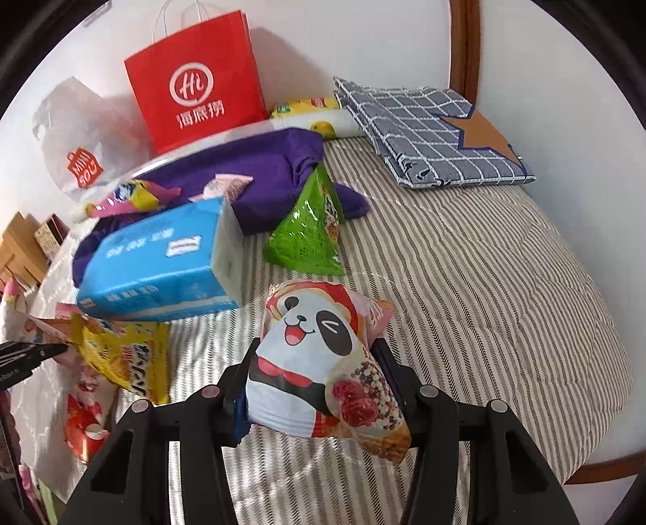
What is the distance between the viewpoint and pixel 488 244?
206 mm

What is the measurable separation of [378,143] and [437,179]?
0.101 metres

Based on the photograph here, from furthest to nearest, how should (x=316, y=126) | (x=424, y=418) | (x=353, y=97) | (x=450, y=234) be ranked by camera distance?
(x=316, y=126) → (x=353, y=97) → (x=450, y=234) → (x=424, y=418)

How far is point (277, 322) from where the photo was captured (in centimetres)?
8.6

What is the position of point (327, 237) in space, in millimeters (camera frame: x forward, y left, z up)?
(186, -7, 32)

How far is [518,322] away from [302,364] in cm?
18.6

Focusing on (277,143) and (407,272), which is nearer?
(407,272)

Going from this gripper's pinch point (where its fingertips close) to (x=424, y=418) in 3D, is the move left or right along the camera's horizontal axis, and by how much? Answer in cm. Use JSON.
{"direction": "right", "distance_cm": 3.2}

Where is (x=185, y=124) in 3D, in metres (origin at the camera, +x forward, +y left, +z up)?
(0.347, 0.245, 0.289)

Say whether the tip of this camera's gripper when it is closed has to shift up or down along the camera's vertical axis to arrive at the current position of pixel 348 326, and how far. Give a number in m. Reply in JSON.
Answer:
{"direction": "up", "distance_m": 0.020}

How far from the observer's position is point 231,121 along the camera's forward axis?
0.362 metres

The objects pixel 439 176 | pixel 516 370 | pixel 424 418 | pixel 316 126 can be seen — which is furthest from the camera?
pixel 316 126

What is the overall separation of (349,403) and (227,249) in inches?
5.85

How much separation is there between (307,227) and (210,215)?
76mm

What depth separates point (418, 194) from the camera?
0.846 feet

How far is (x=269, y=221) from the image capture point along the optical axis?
0.232 meters

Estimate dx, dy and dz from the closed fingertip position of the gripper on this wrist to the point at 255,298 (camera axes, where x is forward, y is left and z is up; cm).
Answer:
(6.4, 5.1, 2.2)

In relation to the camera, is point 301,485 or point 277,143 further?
point 277,143

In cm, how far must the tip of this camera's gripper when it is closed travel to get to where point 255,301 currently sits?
8.2

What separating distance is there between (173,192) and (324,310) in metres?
0.335

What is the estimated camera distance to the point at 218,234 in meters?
0.164

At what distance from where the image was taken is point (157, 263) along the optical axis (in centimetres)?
14.9

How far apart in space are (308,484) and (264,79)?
24.47 inches

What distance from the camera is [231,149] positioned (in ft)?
1.125

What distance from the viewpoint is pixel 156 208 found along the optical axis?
0.879ft

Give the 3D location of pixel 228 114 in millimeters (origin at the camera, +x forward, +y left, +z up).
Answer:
(351, 159, 293)
